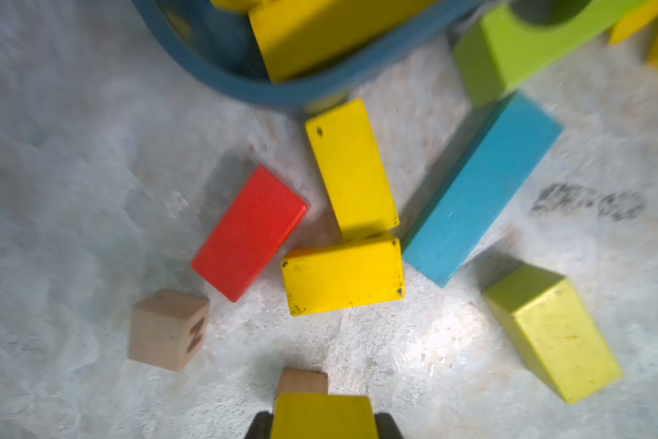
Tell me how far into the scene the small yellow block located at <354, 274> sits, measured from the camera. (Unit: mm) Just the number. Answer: 137
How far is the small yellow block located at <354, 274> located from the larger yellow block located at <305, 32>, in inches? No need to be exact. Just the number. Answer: 4
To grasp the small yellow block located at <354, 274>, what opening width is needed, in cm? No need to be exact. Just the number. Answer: 3
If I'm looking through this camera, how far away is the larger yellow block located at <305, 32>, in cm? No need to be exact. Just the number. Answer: 13
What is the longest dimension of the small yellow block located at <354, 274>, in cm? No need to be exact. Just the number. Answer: 6
